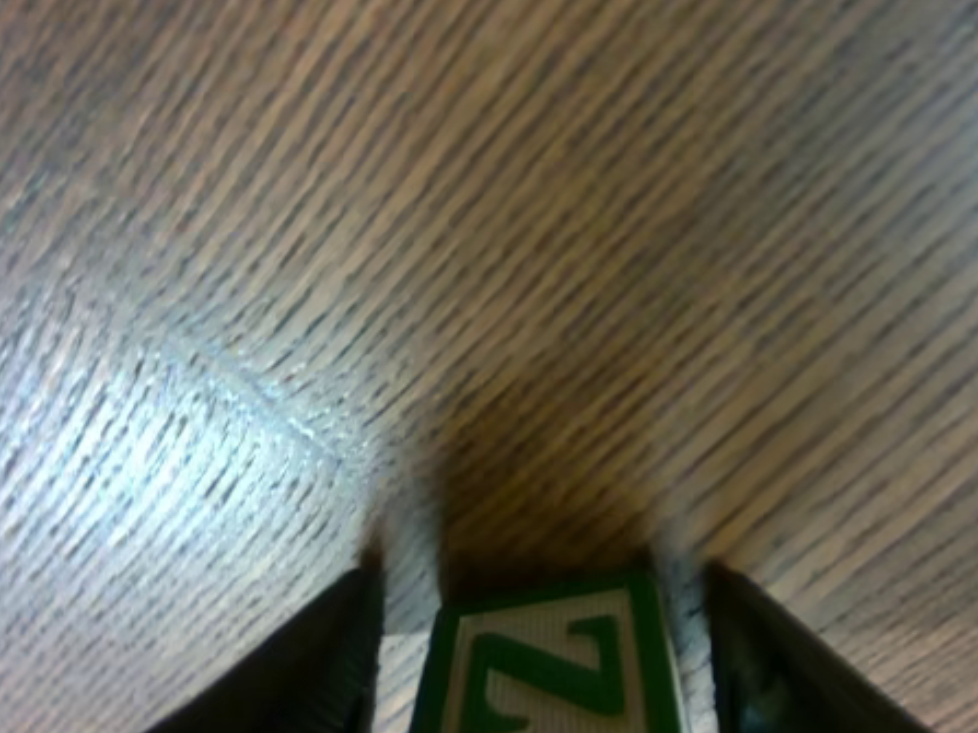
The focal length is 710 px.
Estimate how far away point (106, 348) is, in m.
0.084
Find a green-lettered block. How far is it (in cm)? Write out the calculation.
Pixel: (550, 670)
Opposite edges: (429, 656), (670, 656)
Size in the image = 670 - 429 = 241 px
True size: about 2.9 cm
Depth = focal length * true size / size in the image = 710 * 2.9 / 241 = 8.5 cm
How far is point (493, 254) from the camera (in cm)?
7.9
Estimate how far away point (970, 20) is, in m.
0.069
